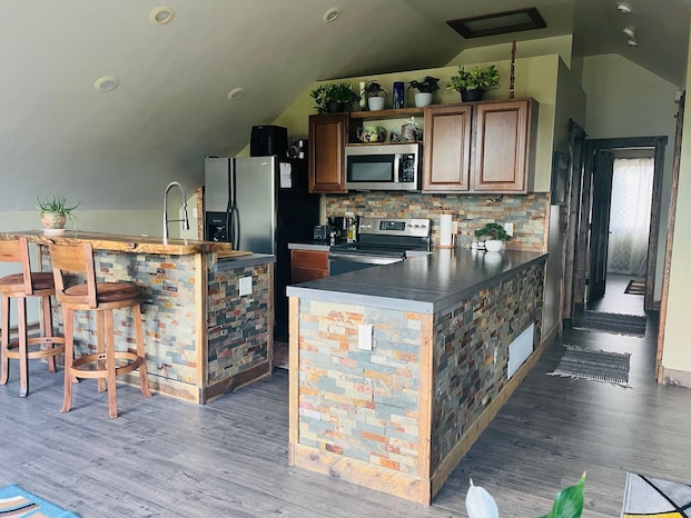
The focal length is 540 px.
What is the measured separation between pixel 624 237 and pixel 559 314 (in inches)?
209

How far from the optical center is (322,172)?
16.5ft

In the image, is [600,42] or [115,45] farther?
[600,42]

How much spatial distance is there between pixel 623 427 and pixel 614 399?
47 cm

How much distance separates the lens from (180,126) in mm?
4842

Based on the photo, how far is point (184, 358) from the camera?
345cm

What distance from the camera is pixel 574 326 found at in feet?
18.6

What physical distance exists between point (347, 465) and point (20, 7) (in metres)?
2.95

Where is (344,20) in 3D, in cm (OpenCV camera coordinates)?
(-1, -196, 440)

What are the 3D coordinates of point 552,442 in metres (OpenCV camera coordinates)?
(1.12, 0.99, 2.90)

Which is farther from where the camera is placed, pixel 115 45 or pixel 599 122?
pixel 599 122

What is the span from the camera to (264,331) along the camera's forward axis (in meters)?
3.89

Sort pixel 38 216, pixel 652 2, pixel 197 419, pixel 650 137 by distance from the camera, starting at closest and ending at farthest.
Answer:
pixel 197 419 < pixel 652 2 < pixel 38 216 < pixel 650 137

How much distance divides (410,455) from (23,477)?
1789mm

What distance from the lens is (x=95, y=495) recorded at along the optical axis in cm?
235

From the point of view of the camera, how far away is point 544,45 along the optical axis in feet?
17.0

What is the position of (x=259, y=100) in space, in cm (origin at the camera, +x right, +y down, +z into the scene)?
(-82, -152, 512)

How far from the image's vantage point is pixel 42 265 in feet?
14.4

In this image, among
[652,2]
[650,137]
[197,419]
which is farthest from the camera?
[650,137]

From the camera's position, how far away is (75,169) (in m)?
4.64

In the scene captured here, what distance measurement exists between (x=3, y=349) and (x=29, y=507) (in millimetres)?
1758

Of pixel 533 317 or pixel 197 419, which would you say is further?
pixel 533 317

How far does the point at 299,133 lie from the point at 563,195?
262cm
